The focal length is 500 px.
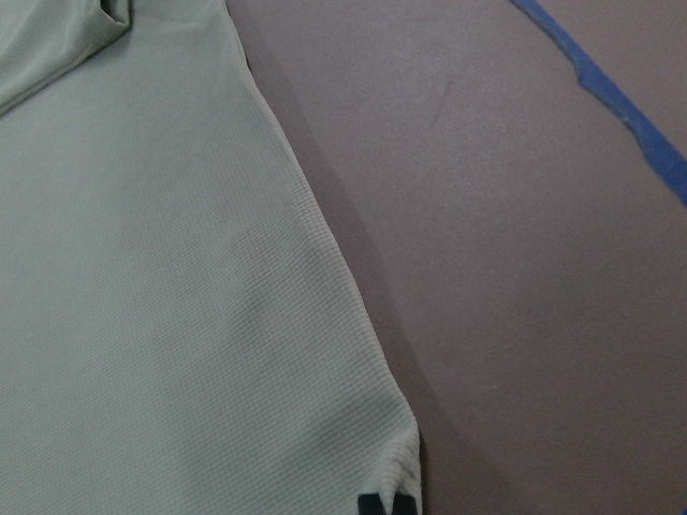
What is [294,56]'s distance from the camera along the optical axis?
0.255 meters

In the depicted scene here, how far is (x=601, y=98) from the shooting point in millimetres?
186

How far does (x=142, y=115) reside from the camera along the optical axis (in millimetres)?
285

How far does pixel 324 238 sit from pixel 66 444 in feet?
0.492

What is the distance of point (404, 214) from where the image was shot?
0.200m

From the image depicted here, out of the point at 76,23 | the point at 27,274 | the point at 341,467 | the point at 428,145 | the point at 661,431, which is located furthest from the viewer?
the point at 76,23

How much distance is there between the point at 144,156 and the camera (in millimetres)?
271

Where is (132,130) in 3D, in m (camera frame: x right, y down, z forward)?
(-0.121, -0.072, 0.283)

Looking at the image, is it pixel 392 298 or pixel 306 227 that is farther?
pixel 306 227

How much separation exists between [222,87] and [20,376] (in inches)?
7.08

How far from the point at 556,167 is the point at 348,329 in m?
0.098

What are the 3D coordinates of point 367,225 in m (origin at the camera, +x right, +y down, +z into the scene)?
(0.009, -0.012, 0.204)

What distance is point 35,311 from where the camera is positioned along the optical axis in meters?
0.259

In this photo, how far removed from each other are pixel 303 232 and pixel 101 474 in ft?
0.438

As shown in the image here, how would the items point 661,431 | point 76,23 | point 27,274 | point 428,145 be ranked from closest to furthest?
1. point 661,431
2. point 428,145
3. point 27,274
4. point 76,23

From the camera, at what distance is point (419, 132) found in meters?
0.211

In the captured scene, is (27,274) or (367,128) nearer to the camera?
(367,128)

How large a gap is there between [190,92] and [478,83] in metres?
0.158

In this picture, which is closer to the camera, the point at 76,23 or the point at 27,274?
the point at 27,274

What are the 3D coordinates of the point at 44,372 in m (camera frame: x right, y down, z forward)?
(-0.147, 0.057, 0.242)

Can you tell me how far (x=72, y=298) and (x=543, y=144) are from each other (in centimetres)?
23.3

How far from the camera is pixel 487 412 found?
163mm

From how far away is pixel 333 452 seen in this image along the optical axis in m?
0.173
